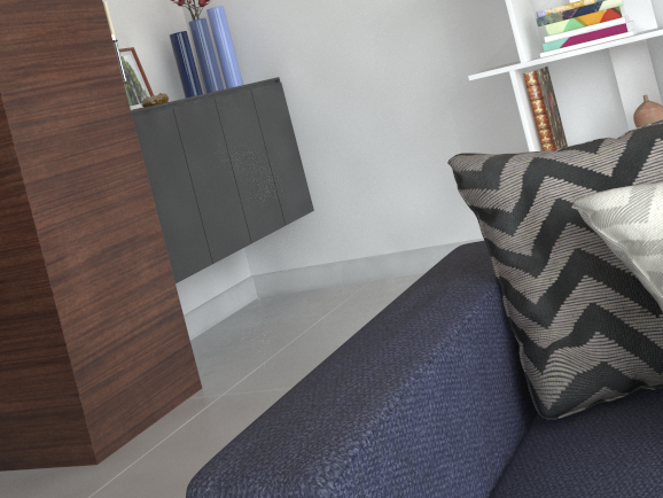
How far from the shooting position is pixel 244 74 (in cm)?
428

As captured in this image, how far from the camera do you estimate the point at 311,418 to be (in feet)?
3.73

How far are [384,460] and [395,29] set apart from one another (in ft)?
10.0

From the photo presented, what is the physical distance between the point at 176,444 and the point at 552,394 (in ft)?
5.19

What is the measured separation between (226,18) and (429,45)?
0.87 metres

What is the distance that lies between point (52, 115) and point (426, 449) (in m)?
1.96

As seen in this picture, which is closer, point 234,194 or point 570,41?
point 570,41

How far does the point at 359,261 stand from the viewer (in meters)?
4.28

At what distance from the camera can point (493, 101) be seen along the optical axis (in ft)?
12.7

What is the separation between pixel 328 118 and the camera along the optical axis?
4.18 metres

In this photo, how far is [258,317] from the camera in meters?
4.13

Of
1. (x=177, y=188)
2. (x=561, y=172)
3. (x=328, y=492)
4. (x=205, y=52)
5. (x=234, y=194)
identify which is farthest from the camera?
(x=205, y=52)

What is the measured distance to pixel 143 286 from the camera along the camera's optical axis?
10.2 ft

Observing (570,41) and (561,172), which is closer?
(561,172)

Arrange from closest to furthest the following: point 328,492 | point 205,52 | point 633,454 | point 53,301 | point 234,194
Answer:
point 328,492 < point 633,454 < point 53,301 < point 234,194 < point 205,52

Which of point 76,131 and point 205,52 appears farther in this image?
point 205,52

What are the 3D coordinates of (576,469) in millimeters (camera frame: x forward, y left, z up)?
(1318, -301, -268)

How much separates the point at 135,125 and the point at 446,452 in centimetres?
223

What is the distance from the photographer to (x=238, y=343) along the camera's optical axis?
379cm

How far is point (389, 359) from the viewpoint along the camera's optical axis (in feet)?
4.18

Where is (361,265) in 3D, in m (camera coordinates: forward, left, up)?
(4.28, -0.13, -0.07)

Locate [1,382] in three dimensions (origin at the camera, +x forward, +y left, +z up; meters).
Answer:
(2.91, 0.93, -0.37)

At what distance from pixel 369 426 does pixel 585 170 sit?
0.62m
